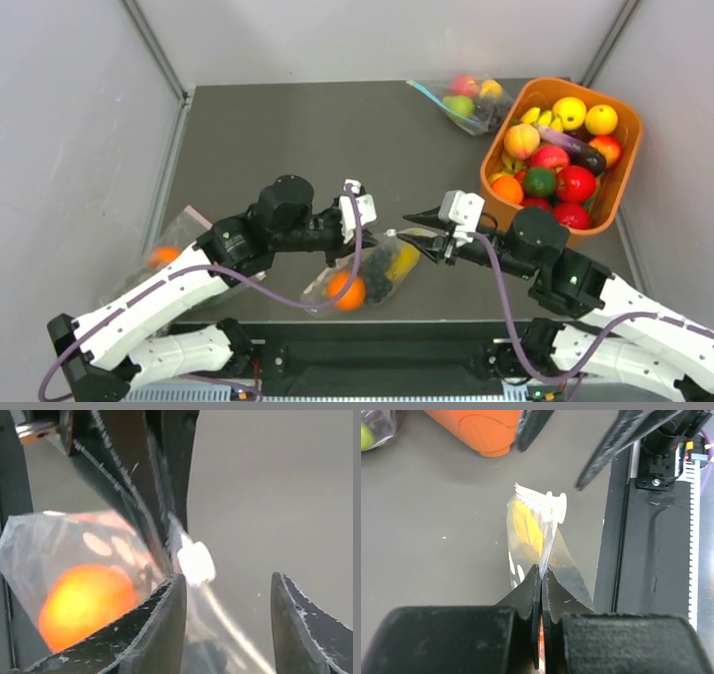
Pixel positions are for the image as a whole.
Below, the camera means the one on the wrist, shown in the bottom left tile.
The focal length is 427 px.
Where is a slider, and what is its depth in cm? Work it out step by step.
Pixel: (197, 560)
Endpoints: (179, 565), (207, 551)
Span in pixels = sqrt((207 - 179)^2 + (565 - 551)^2) = 31 px
Actual span: about 1.3 cm
Depth = focal length * actual span / span in pixels = 427 * 1.3 / 31 = 17.9 cm
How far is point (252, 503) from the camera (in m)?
0.590
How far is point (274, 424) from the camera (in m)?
0.705
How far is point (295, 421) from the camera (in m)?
0.722
